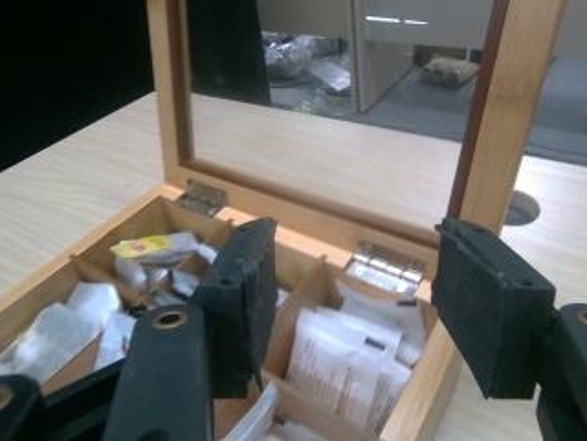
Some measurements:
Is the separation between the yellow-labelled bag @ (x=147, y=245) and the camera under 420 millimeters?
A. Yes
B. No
A
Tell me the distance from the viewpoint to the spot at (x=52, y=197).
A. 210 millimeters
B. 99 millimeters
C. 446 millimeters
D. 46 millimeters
C
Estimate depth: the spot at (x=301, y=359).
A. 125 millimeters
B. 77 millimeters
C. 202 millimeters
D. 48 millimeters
C
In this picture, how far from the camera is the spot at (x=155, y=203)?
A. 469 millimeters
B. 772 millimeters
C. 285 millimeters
C
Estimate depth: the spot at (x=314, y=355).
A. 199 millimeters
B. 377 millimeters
A
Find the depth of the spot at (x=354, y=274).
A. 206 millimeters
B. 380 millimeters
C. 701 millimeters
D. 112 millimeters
A
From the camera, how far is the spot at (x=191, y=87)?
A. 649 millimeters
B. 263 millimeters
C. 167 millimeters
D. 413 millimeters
B
